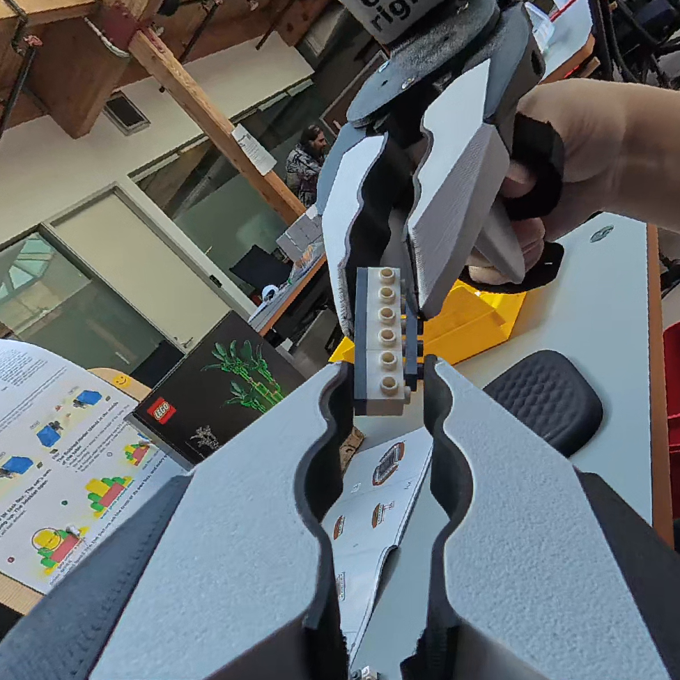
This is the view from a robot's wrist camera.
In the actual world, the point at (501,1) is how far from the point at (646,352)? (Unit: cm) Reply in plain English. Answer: The point at (646,352) lies at a distance from the point at (501,1) of about 37.7 centimetres.
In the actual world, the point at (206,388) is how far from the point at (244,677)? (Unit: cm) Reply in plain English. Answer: The point at (244,677) lies at a distance from the point at (206,388) of about 68.7 centimetres.
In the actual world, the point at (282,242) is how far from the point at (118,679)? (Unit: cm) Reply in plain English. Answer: The point at (118,679) lies at a distance from the point at (282,242) of about 400.7 centimetres.
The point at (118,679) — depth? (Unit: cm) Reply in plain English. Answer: Measured from the camera, the point at (118,679) is 6.2 centimetres away.
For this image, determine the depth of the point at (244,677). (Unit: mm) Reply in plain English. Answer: The distance from the camera to the point at (244,677) is 62 millimetres.
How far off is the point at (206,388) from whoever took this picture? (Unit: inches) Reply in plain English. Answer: The range from the camera to the point at (206,388) is 28.8 inches.
